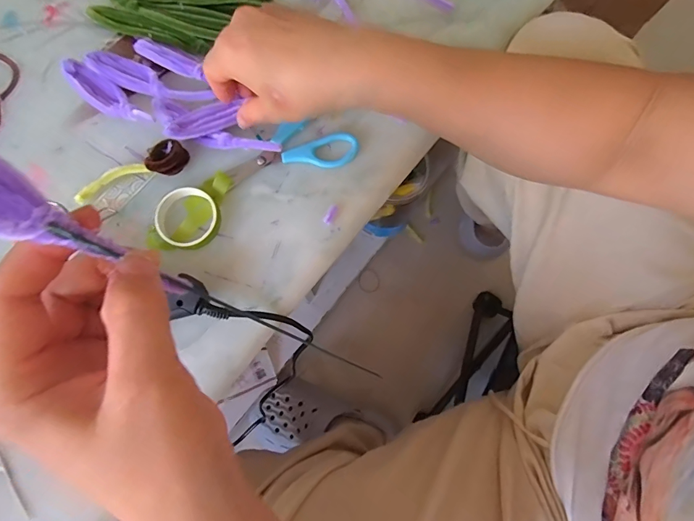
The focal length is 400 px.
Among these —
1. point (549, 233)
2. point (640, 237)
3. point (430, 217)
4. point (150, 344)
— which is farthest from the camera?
point (430, 217)

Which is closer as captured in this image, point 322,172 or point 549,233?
point 322,172

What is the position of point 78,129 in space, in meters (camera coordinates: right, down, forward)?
(-0.235, -0.115, 0.349)

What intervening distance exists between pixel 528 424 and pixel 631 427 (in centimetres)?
11.5

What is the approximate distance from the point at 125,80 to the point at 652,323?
550 millimetres

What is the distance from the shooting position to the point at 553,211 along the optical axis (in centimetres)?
40.9

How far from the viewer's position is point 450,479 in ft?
1.20

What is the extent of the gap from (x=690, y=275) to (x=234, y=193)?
42.0cm

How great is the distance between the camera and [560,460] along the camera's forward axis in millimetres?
376

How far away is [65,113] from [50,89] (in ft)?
0.09

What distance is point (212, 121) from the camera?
0.33 m

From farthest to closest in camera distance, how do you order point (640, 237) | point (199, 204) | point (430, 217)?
1. point (430, 217)
2. point (640, 237)
3. point (199, 204)

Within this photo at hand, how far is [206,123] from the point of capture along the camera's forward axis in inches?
13.13

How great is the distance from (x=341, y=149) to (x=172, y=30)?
0.617ft

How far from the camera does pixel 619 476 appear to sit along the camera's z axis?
0.975 feet

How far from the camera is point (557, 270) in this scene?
0.44 m

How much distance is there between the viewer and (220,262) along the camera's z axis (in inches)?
12.74

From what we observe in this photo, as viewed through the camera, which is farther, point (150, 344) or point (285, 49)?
point (285, 49)

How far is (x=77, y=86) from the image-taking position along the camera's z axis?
1.130 feet

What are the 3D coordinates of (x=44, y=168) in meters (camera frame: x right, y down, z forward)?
(-0.255, -0.077, 0.335)

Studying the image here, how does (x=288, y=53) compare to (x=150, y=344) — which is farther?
(x=288, y=53)

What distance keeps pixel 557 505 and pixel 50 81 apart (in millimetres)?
598

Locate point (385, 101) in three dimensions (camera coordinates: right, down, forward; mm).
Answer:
(25, -102, 255)
